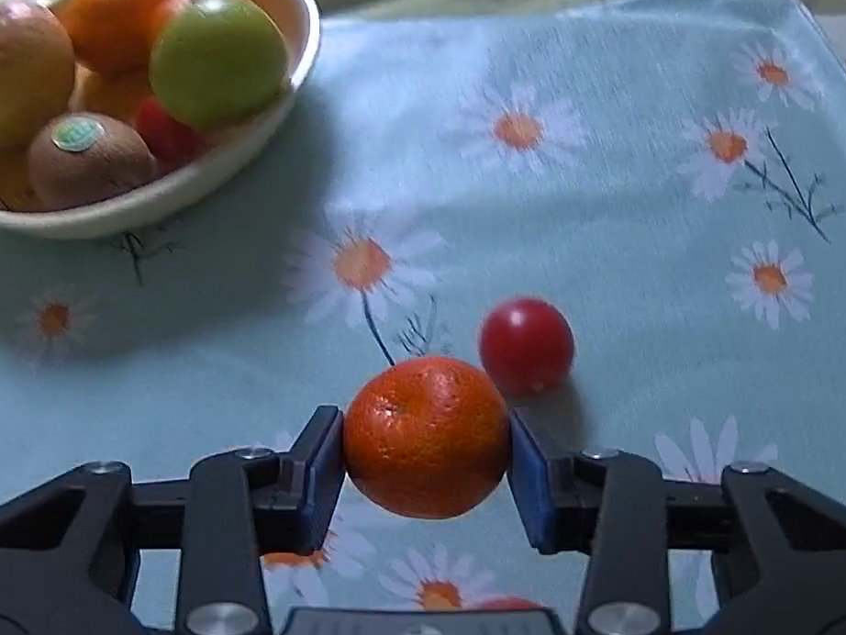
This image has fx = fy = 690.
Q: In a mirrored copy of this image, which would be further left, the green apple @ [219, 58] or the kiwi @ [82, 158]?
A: the green apple
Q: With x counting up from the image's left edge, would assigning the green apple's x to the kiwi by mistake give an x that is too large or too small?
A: too large
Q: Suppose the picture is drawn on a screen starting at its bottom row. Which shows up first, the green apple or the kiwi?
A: the kiwi
